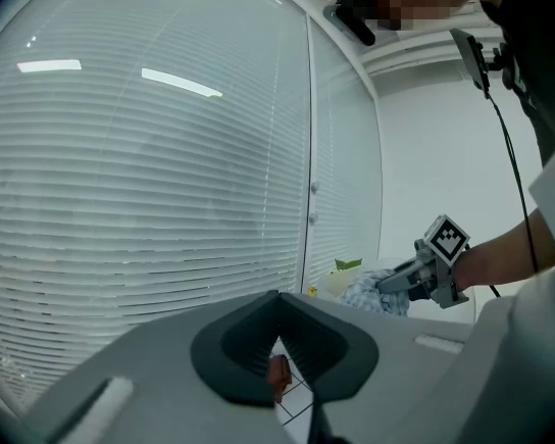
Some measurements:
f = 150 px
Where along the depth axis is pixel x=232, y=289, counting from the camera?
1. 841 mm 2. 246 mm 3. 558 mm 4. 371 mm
4.
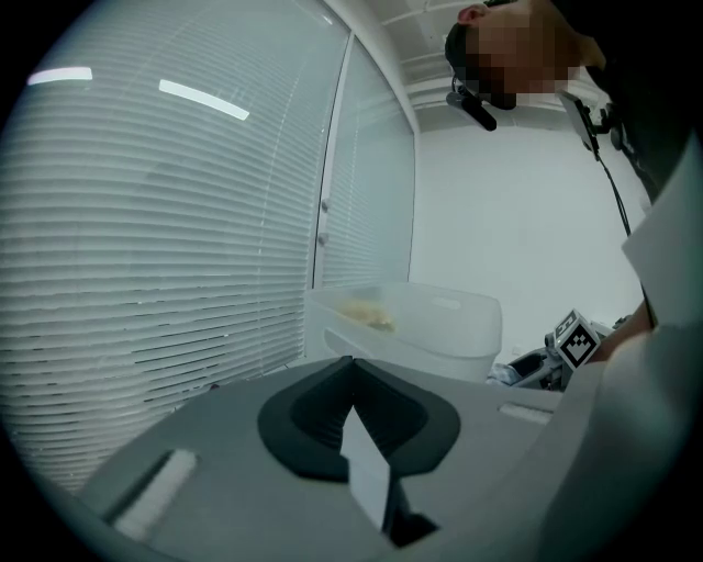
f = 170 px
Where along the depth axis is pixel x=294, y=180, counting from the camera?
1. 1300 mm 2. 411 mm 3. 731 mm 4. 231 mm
2.
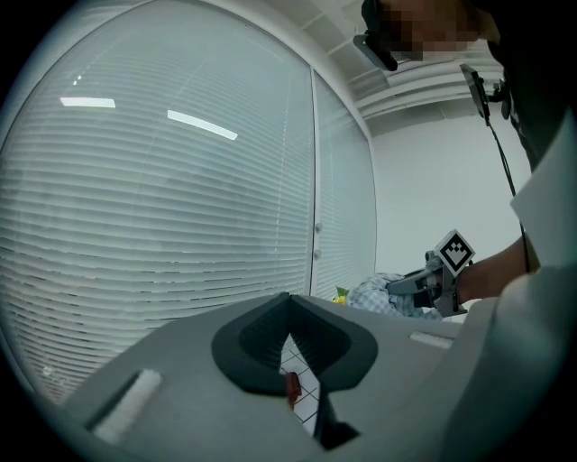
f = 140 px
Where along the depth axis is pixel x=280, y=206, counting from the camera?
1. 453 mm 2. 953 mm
1.
